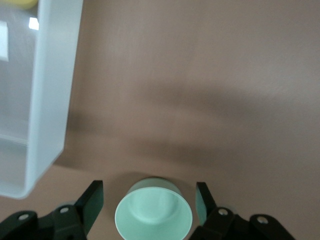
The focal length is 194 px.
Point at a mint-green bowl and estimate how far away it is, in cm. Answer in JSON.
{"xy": [154, 216], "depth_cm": 34.7}
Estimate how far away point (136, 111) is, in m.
0.29
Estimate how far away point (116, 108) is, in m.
0.29
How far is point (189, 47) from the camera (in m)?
0.27
